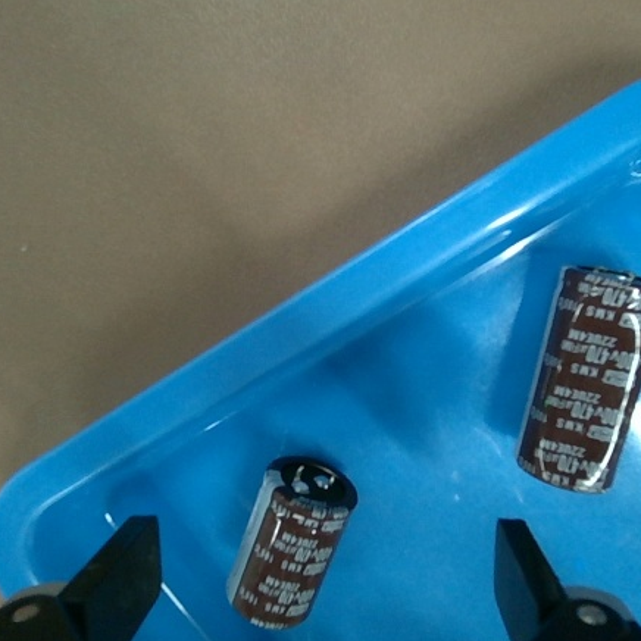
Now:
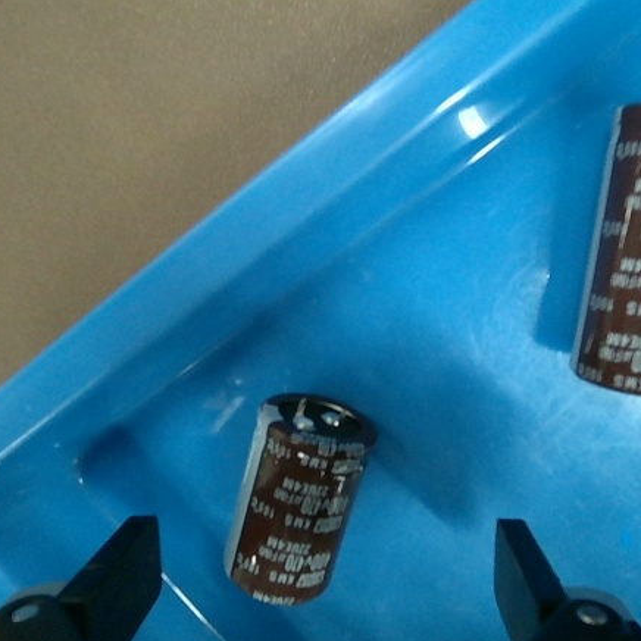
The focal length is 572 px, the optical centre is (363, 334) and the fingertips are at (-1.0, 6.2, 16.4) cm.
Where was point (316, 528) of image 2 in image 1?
[305, 571]
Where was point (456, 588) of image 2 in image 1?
[413, 618]
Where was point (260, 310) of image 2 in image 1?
[276, 388]
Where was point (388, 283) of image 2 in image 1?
[380, 373]
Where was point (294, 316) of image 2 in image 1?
[300, 393]
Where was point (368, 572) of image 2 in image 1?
[342, 602]
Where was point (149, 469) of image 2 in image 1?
[166, 508]
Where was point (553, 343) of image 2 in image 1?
[503, 429]
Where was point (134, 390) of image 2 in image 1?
[162, 447]
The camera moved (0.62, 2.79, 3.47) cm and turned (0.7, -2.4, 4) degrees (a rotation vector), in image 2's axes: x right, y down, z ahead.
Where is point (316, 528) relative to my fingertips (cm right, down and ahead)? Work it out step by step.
In image 1: (305, 571)
Lens distortion: small
Without the rotation = (305, 571) rotated by (-0.7, 2.4, -4) degrees = (346, 581)
Disparity in y = 581 - 528 = 53 px
Pixels from centre = 581 - 334 = 247 px
Depth = (focal length * move down - pixels from centre * move ahead) / disparity = (572 * 2.79 - 247 * 3.47) / 53 = (1595.88 - 857.09) / 53 = 738.79 / 53 = 13.9 cm
Right of the camera = (x - centre x) * depth / focal length = (316 - 363) * 13.9 / 572 = -1.1 cm
Down from the camera = (y - centre y) * depth / focal length = (528 - 334) * 13.9 / 572 = 4.7 cm
From the fingertips = (right, down, depth) - fingertips = (-1.1, 4.7, 13.9) - (-1.0, 6.2, 16.4) = (-0.1, -1.5, -2.5) cm
Between the fingers? maybe
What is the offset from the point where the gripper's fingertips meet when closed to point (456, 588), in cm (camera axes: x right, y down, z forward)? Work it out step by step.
In image 1: (413, 618)
Lens distortion: small
Without the rotation = (413, 618) rotated by (-0.7, 2.4, -4) degrees = (458, 623)
Disparity in y = 623 - 588 = 35 px
Pixels from centre = 623 - 334 = 289 px
Depth = (focal length * move down - pixels from centre * move ahead) / disparity = (572 * 2.79 - 289 * 3.47) / 35 = (1595.88 - 1002.83) / 35 = 593.05 / 35 = 16.9 cm
Right of the camera = (x - centre x) * depth / focal length = (456 - 363) * 16.9 / 572 = 2.7 cm
Down from the camera = (y - centre y) * depth / focal length = (588 - 334) * 16.9 / 572 = 7.5 cm
From the fingertips = (right, down, depth) - fingertips = (2.7, 7.5, 16.9) - (-1.0, 6.2, 16.4) = (3.7, 1.3, 0.5) cm
Between the fingers? maybe
